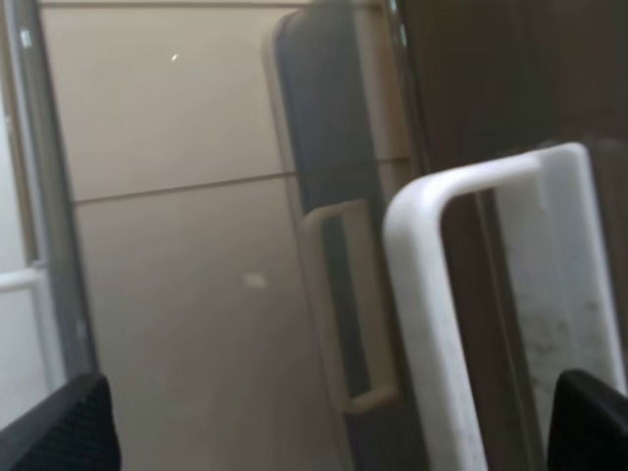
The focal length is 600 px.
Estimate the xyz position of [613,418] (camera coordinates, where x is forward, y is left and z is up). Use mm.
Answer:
(95, -47, -29)

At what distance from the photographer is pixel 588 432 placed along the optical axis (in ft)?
0.33

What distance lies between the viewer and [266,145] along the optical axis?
1.079 feet

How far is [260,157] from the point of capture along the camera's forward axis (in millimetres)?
327

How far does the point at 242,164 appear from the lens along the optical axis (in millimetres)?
323

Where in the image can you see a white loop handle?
(432, 293)

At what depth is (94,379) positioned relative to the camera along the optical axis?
0.373 ft

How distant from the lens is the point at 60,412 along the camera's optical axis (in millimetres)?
101

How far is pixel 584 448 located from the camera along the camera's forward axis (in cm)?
10.3

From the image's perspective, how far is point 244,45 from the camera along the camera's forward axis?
0.32 metres

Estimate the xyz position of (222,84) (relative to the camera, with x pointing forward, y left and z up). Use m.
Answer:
(0.317, 0.050, 0.080)
